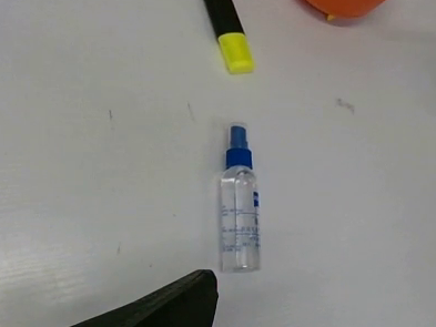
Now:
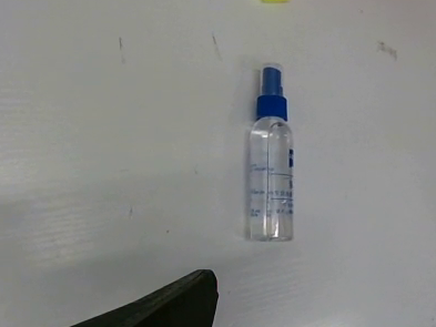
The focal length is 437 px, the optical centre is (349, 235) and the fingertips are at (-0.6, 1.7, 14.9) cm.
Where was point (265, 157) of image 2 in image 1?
[233, 200]
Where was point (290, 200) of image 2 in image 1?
[256, 235]
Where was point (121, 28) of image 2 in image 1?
[106, 100]
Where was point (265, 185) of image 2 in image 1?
[234, 224]
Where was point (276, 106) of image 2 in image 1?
[242, 157]
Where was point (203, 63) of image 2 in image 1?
[179, 126]
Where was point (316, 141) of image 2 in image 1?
[283, 185]
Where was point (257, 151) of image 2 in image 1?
[227, 195]
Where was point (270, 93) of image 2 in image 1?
[236, 147]
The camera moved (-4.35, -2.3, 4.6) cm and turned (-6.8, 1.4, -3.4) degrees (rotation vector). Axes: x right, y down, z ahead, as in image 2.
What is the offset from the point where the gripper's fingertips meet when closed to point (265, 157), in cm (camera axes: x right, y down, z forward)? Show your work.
Same point in image 1: (233, 200)
Lens distortion: small
With the camera's turn undone = (233, 200) rotated by (6.8, -1.4, 3.4) degrees = (223, 139)
Disparity in x = 223 - 265 = -42 px
Pixels from centre = 223 - 349 = -126 px
Depth = (focal length * move right - pixels from centre * move ahead) / disparity = (437 * (-4.35) - (-126) * 4.6) / (-42) = (-1900.95 - (-579.6)) / (-42) = -1321.35 / (-42) = 31.5 cm
Right of the camera = (x - centre x) * depth / focal length = (265 - 349) * 31.5 / 437 = -6.1 cm
Down from the camera = (y - centre y) * depth / focal length = (157 - 235) * 31.5 / 437 = -5.6 cm
Offset = (right, down, depth) - fingertips = (-6.1, -5.6, 31.5) - (-0.6, 1.7, 14.9) = (-5.5, -7.3, 16.6) cm
Between the fingers? no
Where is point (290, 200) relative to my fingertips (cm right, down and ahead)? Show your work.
Same point in image 1: (256, 235)
Lens distortion: small
With the camera's turn undone = (256, 235) rotated by (6.8, -1.4, 3.4) degrees = (246, 177)
Disparity in x = 246 - 290 = -44 px
Pixels from centre = 246 - 349 = -103 px
Depth = (focal length * move right - pixels from centre * move ahead) / disparity = (437 * (-4.35) - (-103) * 4.6) / (-44) = (-1900.95 - (-473.8)) / (-44) = -1427.15 / (-44) = 32.4 cm
Right of the camera = (x - centre x) * depth / focal length = (290 - 349) * 32.4 / 437 = -4.4 cm
Down from the camera = (y - centre y) * depth / focal length = (200 - 235) * 32.4 / 437 = -2.6 cm
Offset = (right, down, depth) - fingertips = (-4.4, -2.6, 32.4) - (-0.6, 1.7, 14.9) = (-3.8, -4.3, 17.5) cm
Between the fingers? no
